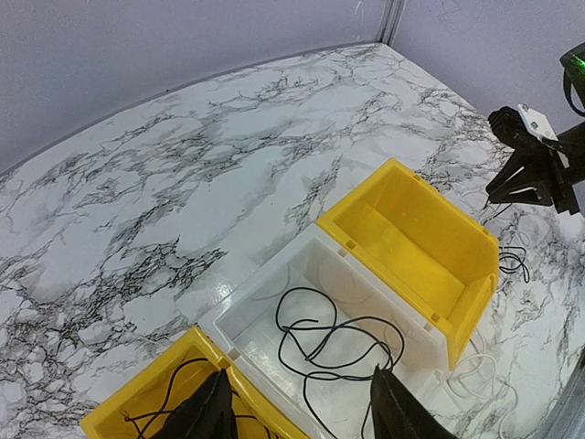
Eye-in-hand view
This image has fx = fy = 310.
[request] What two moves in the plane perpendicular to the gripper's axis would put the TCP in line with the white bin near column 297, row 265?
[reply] left 2 mm / down 50 mm
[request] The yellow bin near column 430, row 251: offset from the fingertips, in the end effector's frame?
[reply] right 147 mm / down 76 mm / forward 223 mm
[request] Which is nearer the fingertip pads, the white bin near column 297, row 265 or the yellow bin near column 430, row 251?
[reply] the white bin
